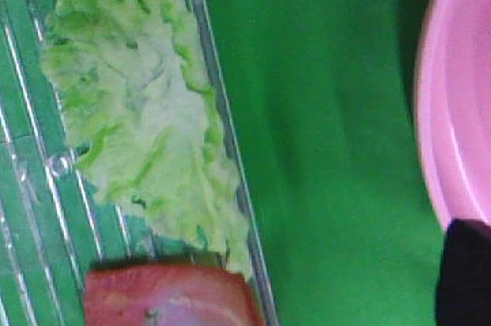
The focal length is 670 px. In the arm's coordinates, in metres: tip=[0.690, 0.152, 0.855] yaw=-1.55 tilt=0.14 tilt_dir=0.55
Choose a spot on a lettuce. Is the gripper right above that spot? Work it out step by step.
Lettuce: at (138, 105)
Going straight down, the gripper lands at: (186, 104)
Offset right in the image ≈ -0.017 m
Offset up in the image ≈ -0.001 m
Image right, in the arm's axes = (cos(yaw), sin(yaw)) = (cos(-1.55), sin(-1.55)) = (0.021, -1.000)
Image up, in the arm's axes = (-sin(yaw), cos(yaw)) = (1.000, 0.021)
Move = offset right × image right + offset up × image up = -0.017 × (0.021, -1.000) + (-0.001) × (1.000, 0.021) = (-0.001, 0.017) m
Target = tip + move = (0.690, 0.152) + (-0.001, 0.017) = (0.689, 0.169) m
Length of the move = √((-0.001)² + 0.017²) = 0.017 m
Lined up (within 0.02 m)? 0.017 < 0.02, so yes
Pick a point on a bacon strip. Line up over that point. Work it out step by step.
Bacon strip: at (185, 321)
Going straight down, the gripper lands at: (186, 104)
Offset right in the image ≈ 0.002 m
Offset up in the image ≈ -0.081 m
Image right, in the arm's axes = (cos(yaw), sin(yaw)) = (cos(-1.55), sin(-1.55)) = (0.021, -1.000)
Image up, in the arm's axes = (-sin(yaw), cos(yaw)) = (1.000, 0.021)
Move = offset right × image right + offset up × image up = 0.002 × (0.021, -1.000) + (-0.081) × (1.000, 0.021) = (-0.081, -0.004) m
Target = tip + move = (0.690, 0.152) + (-0.081, -0.004) = (0.609, 0.148) m
Length of the move = √((-0.081)² + (-0.004)²) = 0.081 m
Lined up before the move (within 0.02 m)? 0.081 ≥ 0.02, so no
